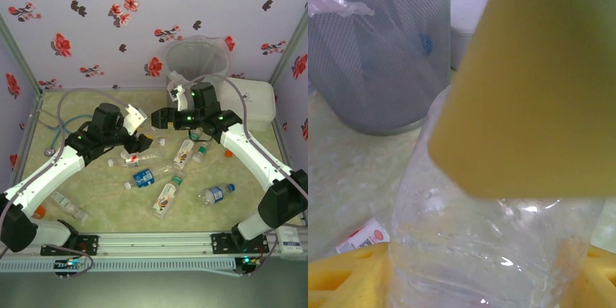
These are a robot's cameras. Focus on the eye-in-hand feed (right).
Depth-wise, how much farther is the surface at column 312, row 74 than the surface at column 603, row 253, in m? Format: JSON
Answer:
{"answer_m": 0.274}
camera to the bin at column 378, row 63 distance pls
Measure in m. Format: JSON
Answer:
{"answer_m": 0.310}
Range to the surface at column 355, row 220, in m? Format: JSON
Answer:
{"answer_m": 0.358}
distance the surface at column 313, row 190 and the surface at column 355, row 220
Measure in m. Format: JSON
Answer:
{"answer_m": 0.084}
